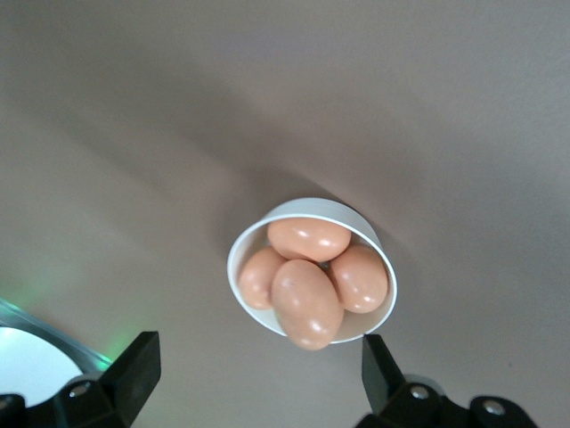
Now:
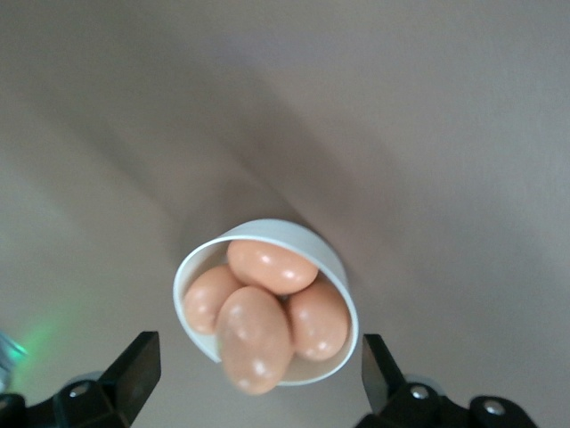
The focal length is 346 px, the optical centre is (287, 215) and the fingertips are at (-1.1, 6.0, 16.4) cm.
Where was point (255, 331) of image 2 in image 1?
[306, 297]
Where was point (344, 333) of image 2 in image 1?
[385, 286]
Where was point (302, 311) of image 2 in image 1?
[344, 273]
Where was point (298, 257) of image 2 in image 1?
[331, 225]
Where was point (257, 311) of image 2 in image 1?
[304, 280]
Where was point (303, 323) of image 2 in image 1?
[346, 282]
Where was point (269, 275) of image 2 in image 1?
[308, 246]
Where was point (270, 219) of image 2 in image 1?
[299, 198]
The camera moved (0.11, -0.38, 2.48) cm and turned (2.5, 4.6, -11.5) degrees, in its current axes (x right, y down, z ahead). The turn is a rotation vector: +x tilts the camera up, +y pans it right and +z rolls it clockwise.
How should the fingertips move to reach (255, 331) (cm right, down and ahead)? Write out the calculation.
Match in image 1: (306, 297)
Lens distortion: small
Corrected for the turn = (306, 297) rotated by (-2.5, -4.6, 11.5) degrees = (260, 312)
Disparity in y = 312 − 331 = -19 px
Pixels from centre = 312 − 215 = 97 px
Depth = (focal length × move down − pixels from centre × move ahead) / disparity = (346 × (-0.38) − 97 × 2.48) / (-19) = (-131.48 − 240.56) / (-19) = -372.04 / (-19) = 19.6 cm
Right of the camera = (x − centre x) × depth / focal length = (255 − 287) × 19.6 / 346 = -1.8 cm
Down from the camera = (y − centre y) × depth / focal length = (331 − 215) × 19.6 / 346 = 6.6 cm
Offset = (right, down, depth) − fingertips = (-1.8, 6.6, 19.6) − (-1.1, 6.0, 16.4) = (-0.7, 0.6, 3.2) cm
Between the fingers? no
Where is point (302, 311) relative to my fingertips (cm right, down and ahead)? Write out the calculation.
Match in image 1: (344, 273)
Lens distortion: small
Corrected for the turn = (344, 273) rotated by (-2.5, -4.6, 11.5) degrees = (302, 295)
Disparity in y = 295 − 311 = -16 px
Pixels from centre = 295 − 215 = 80 px
Depth = (focal length × move down − pixels from centre × move ahead) / disparity = (346 × (-0.38) − 80 × 2.48) / (-16) = (-131.48 − 198.4) / (-16) = -329.88 / (-16) = 20.6 cm
Right of the camera = (x − centre x) × depth / focal length = (302 − 287) × 20.6 / 346 = 0.9 cm
Down from the camera = (y − centre y) × depth / focal length = (311 − 215) × 20.6 / 346 = 5.7 cm
Offset = (right, down, depth) − fingertips = (0.9, 5.7, 20.6) − (-1.1, 6.0, 16.4) = (2.0, -0.3, 4.2) cm
Between the fingers? no
